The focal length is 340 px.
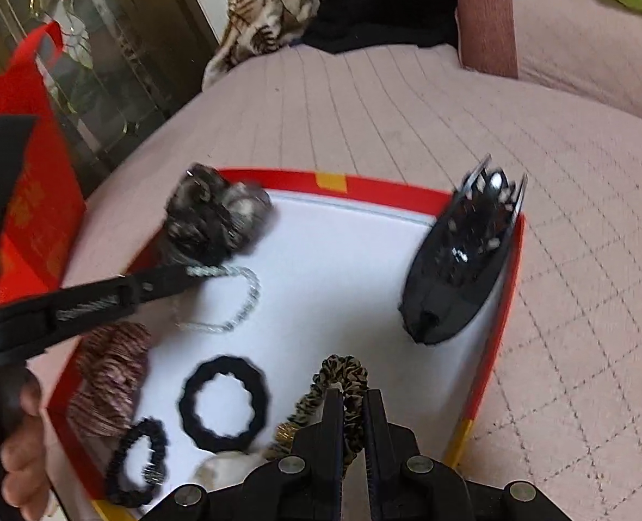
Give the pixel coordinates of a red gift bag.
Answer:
(48, 218)

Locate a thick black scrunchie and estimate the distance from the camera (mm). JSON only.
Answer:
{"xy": [223, 403], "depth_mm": 165}

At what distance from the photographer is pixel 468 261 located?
14.8cm

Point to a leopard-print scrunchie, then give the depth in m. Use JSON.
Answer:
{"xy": [339, 377], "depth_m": 0.130}

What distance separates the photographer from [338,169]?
0.946ft

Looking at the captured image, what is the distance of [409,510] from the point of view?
0.177 feet

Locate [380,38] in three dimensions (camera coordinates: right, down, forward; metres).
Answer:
(0.091, -0.389, 0.480)

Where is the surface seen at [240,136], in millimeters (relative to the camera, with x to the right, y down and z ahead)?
(-105, -164, 408)

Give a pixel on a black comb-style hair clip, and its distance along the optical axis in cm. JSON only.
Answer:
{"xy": [462, 258], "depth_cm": 14.9}

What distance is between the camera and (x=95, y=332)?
19.3 cm

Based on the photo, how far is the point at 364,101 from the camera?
1.216ft

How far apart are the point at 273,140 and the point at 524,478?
378mm

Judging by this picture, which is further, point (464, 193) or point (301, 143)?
point (301, 143)

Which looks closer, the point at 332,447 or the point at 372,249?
the point at 332,447

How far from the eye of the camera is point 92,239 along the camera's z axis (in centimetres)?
38.7

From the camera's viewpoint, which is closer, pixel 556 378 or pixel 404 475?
pixel 404 475

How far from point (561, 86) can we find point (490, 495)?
1.652 ft

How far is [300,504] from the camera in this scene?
58 mm

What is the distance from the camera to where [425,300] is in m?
0.14

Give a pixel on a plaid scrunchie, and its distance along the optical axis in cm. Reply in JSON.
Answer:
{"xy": [111, 388], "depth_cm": 16.7}

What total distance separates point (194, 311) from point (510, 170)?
0.853ft

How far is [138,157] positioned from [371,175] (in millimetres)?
487

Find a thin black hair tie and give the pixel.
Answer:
[137,461]
